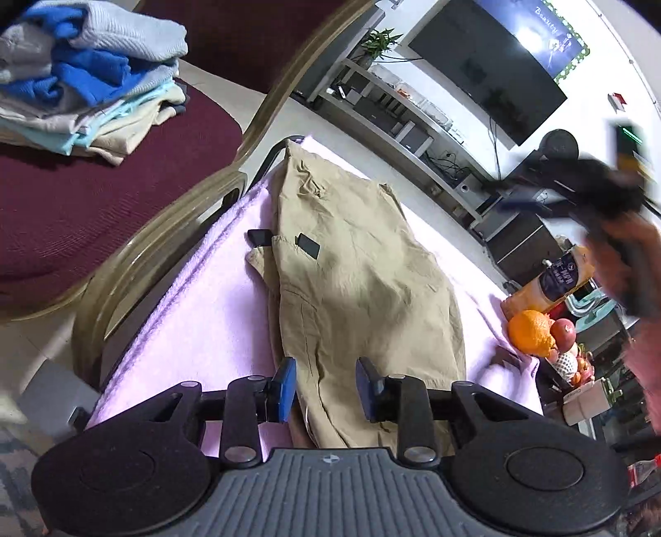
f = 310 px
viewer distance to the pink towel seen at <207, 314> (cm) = 22
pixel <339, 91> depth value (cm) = 195
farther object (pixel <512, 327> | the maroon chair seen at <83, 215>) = pixel <512, 327>
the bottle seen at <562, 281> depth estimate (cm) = 55
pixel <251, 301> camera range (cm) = 26
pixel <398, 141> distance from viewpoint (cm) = 205
